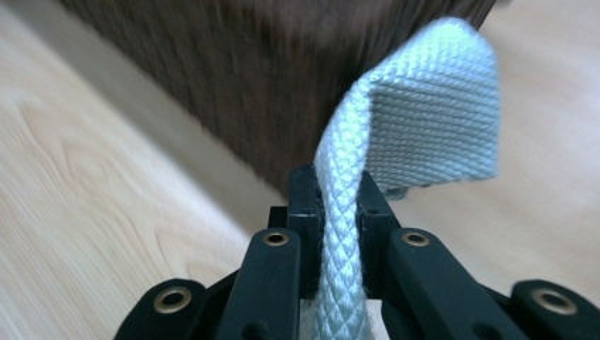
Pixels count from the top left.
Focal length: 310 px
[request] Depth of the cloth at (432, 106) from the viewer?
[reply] 10.2 centimeters
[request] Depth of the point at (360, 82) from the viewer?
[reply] 9.1 centimeters
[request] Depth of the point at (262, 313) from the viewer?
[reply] 5.0 centimeters
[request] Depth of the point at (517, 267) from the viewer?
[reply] 17.4 centimeters
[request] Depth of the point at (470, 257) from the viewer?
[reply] 17.7 centimeters
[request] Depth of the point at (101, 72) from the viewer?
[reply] 24.8 centimeters
